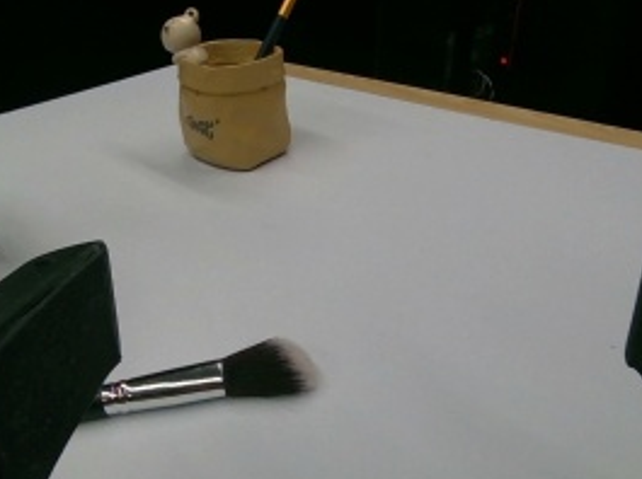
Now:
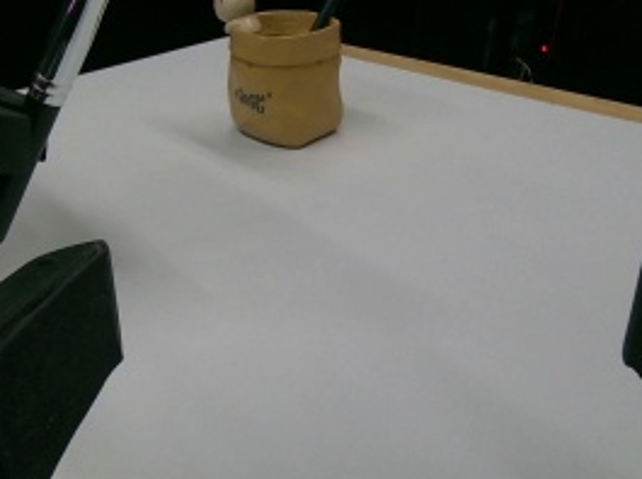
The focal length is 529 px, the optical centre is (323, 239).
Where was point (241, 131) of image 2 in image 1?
[193, 156]
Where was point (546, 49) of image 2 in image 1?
[505, 61]
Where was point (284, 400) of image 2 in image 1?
[223, 415]
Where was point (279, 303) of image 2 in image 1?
[223, 323]
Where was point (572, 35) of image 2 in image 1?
[529, 47]
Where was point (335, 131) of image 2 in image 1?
[285, 153]
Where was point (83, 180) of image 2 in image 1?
[36, 209]
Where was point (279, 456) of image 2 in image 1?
[215, 468]
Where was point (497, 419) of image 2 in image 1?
[421, 423]
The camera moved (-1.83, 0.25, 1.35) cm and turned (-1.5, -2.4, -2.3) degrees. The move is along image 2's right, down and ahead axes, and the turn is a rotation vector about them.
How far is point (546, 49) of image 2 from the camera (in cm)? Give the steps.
In image 1: (505, 61)
Lens distortion: small
Without the rotation = (505, 61) rotated by (1.5, 2.4, 2.3) degrees = (539, 51)
Parallax in x = 539 - 546 = -7 px, too small to triangulate
Depth: about 181.8 cm
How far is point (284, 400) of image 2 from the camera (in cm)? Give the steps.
In image 1: (223, 415)
Lens distortion: small
Without the rotation = (223, 415) rotated by (1.5, 2.4, 2.3) degrees = (240, 395)
Parallax in x = 240 - 284 = -44 px
Pixels from centre = 240 - 323 = -83 px
Depth = (focal length * move right - pixels from centre * move ahead) / parallax = (529 * (-1.83) - (-83) * 1.35) / (-44) = (-968.07 - (-112.05)) / (-44) = -856.02 / (-44) = 19.5 cm
